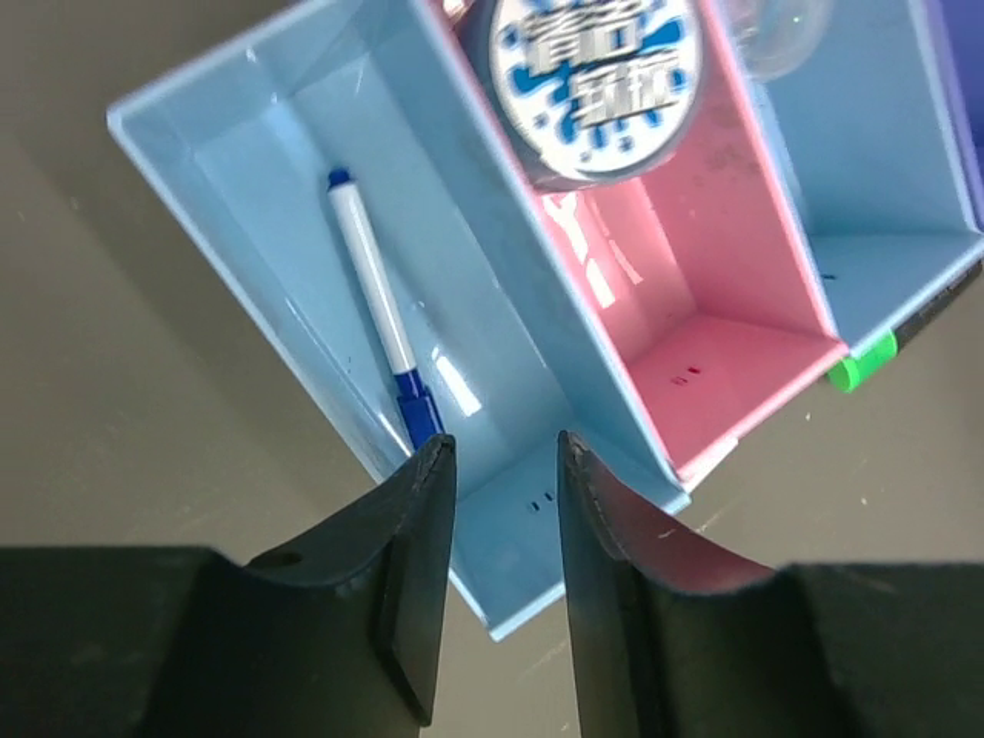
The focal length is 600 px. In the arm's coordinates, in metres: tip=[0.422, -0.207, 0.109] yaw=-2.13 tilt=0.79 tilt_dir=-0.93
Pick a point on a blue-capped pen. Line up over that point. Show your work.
Blue-capped pen: at (415, 400)
Where the gripper would land: (434, 392)
Gap right in the picture: about -0.008 m
Gap up in the picture: about -0.001 m
Picture right, in the arm's axes = (cos(yaw), sin(yaw)) = (cos(-2.13), sin(-2.13)) = (-0.531, -0.848)
Picture up, in the arm's axes = (-sin(yaw), cos(yaw)) = (0.848, -0.531)
Move = gap right * picture right + gap up * picture up = -0.008 * (-0.531, -0.848) + (-0.001) * (0.848, -0.531) = (0.003, 0.007) m
Target = tip + move = (0.422, -0.207) + (0.003, 0.007) = (0.425, -0.200) m
Length of the move = sqrt(0.003^2 + 0.007^2) = 0.008 m
Lined up before the move (within 0.02 m)? 0.008 < 0.02, so yes
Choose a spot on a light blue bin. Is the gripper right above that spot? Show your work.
Light blue bin: at (858, 126)
Where the gripper would land: (434, 392)
Gap right in the picture: about 0.161 m
Gap up in the picture: about 0.099 m
Picture right, in the arm's axes = (cos(yaw), sin(yaw)) = (cos(-2.13), sin(-2.13)) = (-0.531, -0.848)
Picture up, in the arm's axes = (-sin(yaw), cos(yaw)) = (0.848, -0.531)
Move = gap right * picture right + gap up * picture up = 0.161 * (-0.531, -0.848) + 0.099 * (0.848, -0.531) = (-0.002, -0.189) m
Target = tip + move = (0.422, -0.207) + (-0.002, -0.189) = (0.420, -0.396) m
Length of the move = sqrt((-0.002)^2 + (-0.189)^2) = 0.189 m
Lined up (within 0.02 m)? 0.189 >= 0.02, so no
